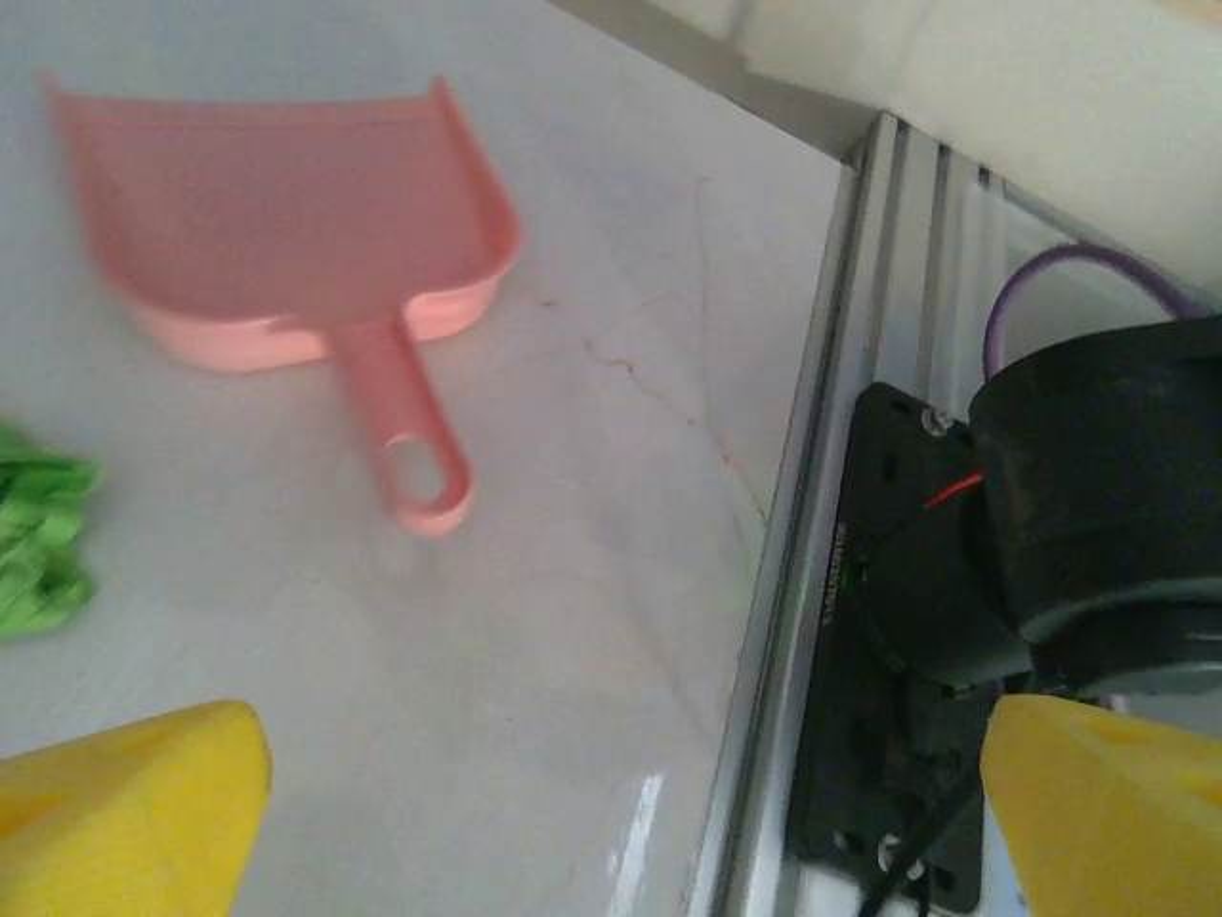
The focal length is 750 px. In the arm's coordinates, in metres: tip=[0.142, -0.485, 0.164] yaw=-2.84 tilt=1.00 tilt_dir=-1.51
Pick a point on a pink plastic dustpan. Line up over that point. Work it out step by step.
Pink plastic dustpan: at (264, 237)
Where the gripper would land: (449, 814)
Gap right in the image ≈ -0.087 m
Gap up in the image ≈ 0.186 m
Image right, in the arm's axes = (cos(yaw), sin(yaw)) = (cos(-2.84), sin(-2.84)) = (-0.955, -0.297)
Image up, in the arm's axes = (-sin(yaw), cos(yaw)) = (0.297, -0.955)
Move = gap right · image right + gap up · image up = -0.087 · (-0.955, -0.297) + 0.186 · (0.297, -0.955) = (0.138, -0.152) m
New position = tip + move = (0.142, -0.485) + (0.138, -0.152) = (0.280, -0.637) m
Distance to move = √(0.138² + (-0.152)²) = 0.205 m
Already lined up (within 0.02 m)? 0.205 ≥ 0.02, so no
